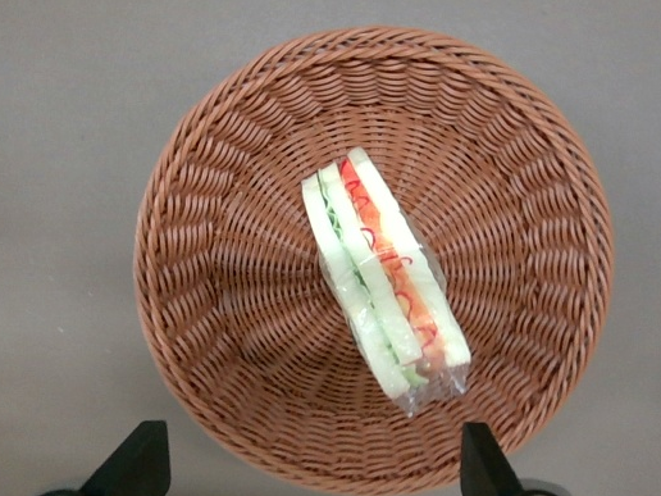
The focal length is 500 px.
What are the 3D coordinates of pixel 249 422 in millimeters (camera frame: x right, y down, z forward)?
(-54, 117, 332)

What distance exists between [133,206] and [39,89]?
9.7cm

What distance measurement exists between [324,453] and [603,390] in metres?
0.22

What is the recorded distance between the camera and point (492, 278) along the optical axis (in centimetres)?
33.9

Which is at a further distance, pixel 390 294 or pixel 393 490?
pixel 393 490

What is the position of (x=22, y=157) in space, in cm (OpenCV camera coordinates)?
(-21.0, -6.2, 35.2)

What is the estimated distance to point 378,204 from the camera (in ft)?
0.90

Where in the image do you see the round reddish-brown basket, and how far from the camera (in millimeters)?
[199,341], 334 millimeters

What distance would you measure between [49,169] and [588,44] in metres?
0.38

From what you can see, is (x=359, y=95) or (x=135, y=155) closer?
(x=359, y=95)

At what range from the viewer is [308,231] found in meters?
0.34

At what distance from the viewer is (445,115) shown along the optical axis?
12.63 inches

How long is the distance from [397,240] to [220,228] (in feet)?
0.45

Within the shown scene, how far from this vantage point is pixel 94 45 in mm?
340

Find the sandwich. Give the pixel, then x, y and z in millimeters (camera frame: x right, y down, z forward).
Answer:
(384, 283), at (28, 18, 251)

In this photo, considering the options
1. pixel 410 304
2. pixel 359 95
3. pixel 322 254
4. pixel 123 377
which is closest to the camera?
pixel 410 304

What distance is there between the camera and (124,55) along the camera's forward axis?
340 mm

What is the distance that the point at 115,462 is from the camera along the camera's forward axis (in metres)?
0.12

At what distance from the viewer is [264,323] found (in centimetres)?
35.2
